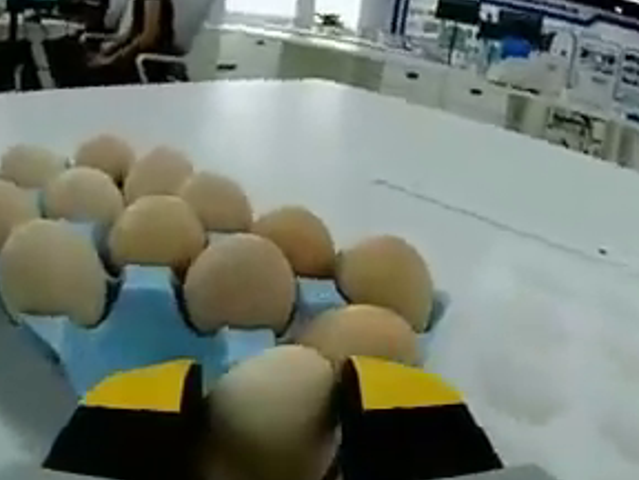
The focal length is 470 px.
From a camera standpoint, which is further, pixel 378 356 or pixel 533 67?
pixel 533 67

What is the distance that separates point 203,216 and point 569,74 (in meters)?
3.415

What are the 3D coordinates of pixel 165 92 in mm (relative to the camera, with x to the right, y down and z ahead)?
(-242, -228, 680)

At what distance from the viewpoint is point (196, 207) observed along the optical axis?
0.697 ft

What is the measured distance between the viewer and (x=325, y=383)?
4.50 inches

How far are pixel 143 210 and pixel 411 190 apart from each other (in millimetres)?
322

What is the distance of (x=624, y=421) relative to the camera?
0.145 meters

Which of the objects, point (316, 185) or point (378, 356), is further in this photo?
point (316, 185)

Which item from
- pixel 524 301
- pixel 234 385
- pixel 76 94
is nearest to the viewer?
pixel 234 385

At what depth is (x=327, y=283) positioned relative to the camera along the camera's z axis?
0.199 meters

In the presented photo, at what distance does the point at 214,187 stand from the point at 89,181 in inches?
2.37

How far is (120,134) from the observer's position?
1.456 ft

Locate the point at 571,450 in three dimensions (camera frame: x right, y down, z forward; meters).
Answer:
(0.086, 0.076, 0.132)

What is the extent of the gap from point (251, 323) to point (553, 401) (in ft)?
0.382

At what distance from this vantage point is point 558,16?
5.483m

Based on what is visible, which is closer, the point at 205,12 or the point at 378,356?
the point at 378,356

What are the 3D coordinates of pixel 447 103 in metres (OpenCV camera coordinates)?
(0.765, -0.775, 2.604)

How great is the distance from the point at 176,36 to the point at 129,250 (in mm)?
2313

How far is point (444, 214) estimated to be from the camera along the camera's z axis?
41.2 centimetres

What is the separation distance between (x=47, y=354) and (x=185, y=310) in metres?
0.066

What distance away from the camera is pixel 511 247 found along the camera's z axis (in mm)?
368

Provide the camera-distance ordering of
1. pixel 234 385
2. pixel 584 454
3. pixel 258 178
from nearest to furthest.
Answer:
pixel 234 385 → pixel 584 454 → pixel 258 178

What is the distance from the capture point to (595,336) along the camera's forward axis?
0.648 feet
